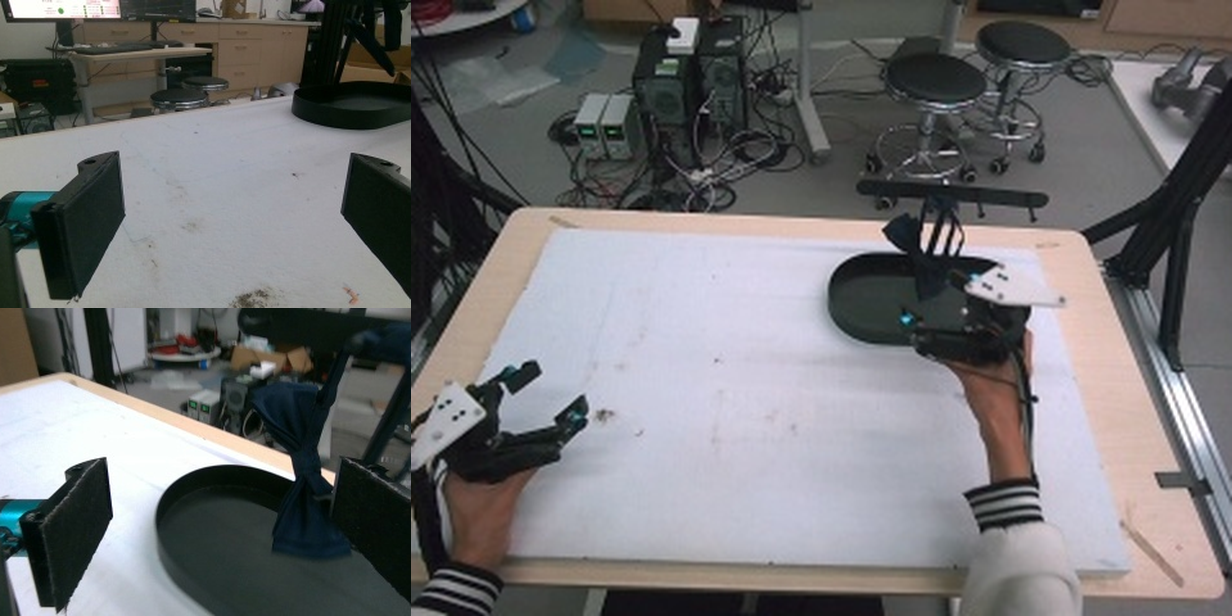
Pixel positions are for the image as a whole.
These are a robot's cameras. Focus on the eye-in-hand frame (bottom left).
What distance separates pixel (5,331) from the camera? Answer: It's 58.2 in away.
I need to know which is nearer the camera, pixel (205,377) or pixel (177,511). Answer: That would be pixel (177,511).
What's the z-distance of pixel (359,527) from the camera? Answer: About 3.6 in.
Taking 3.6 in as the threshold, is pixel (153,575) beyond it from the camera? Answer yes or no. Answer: yes
